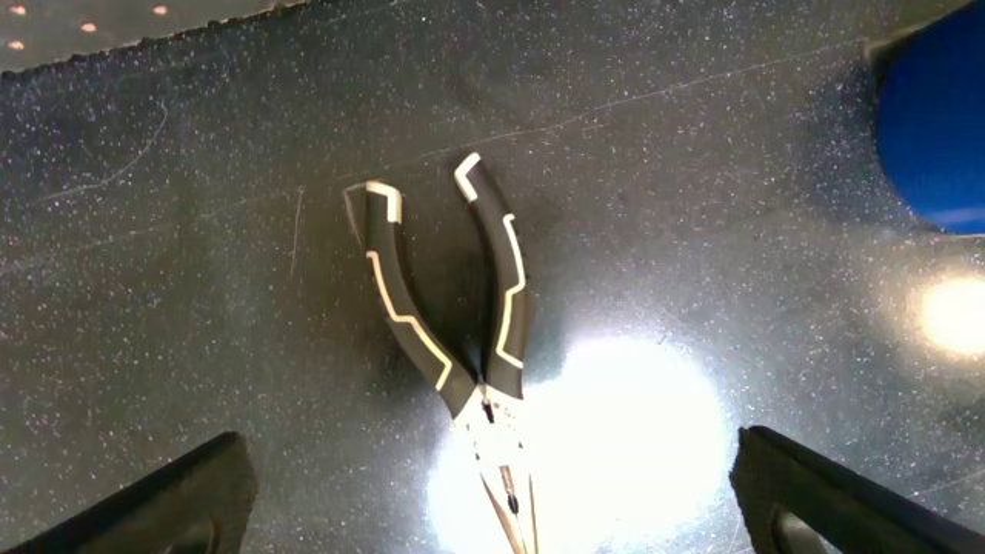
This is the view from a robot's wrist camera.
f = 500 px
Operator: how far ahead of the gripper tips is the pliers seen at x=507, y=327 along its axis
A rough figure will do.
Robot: About 9 centimeters
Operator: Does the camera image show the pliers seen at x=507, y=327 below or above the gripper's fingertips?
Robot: Above
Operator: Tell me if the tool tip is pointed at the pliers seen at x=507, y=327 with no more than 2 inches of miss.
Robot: Yep
